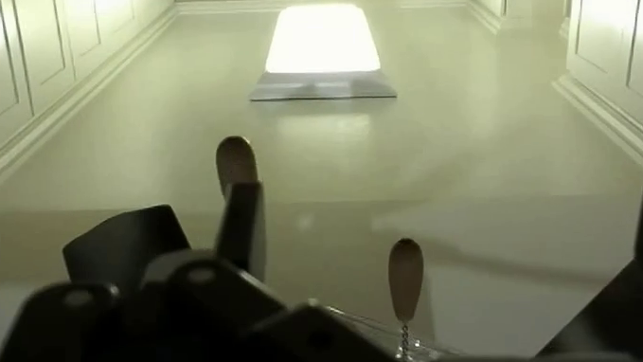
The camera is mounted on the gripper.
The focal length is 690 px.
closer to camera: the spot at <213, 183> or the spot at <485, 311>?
spot at <485, 311>

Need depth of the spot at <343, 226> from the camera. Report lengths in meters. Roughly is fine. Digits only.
1.6

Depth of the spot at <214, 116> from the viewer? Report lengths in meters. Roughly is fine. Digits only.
2.4

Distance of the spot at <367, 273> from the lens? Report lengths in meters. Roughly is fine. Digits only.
1.4

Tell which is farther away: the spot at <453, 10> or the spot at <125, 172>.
spot at <453, 10>

